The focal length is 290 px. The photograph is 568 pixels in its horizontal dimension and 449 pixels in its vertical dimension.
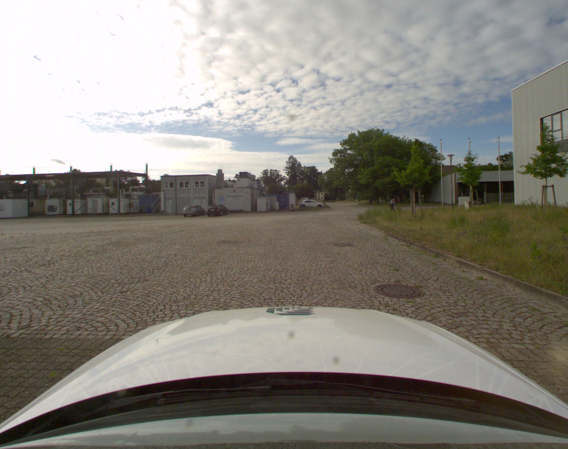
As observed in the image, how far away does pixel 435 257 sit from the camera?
7.66 m

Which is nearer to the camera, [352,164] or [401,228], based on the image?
[401,228]

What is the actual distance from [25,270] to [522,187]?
146 feet

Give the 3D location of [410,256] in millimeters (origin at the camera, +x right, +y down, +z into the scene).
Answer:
(3369, 827, 7732)

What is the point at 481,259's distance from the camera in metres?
6.41

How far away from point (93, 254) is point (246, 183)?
114ft

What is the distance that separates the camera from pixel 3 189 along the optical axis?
48.6 meters

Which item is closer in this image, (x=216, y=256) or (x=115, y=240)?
(x=216, y=256)

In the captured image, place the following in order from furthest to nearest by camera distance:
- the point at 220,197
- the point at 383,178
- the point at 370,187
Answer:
the point at 370,187
the point at 383,178
the point at 220,197

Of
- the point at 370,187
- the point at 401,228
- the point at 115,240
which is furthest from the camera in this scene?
the point at 370,187

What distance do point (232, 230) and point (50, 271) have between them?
30.4 feet

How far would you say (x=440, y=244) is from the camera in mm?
8666

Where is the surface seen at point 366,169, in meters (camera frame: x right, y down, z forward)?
(16.08, -10.74, 55.20)

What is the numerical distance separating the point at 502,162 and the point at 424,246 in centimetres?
3205

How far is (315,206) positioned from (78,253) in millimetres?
45245

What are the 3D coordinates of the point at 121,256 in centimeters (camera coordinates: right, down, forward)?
(-457, 87, 822)

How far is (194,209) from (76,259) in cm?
2900

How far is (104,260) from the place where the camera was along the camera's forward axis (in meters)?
7.83

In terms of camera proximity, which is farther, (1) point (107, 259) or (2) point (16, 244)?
(2) point (16, 244)

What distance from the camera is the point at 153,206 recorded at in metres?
46.9

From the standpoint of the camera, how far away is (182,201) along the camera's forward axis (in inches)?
1718

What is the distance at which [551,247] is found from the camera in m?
5.92

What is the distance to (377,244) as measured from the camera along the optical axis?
9986 millimetres
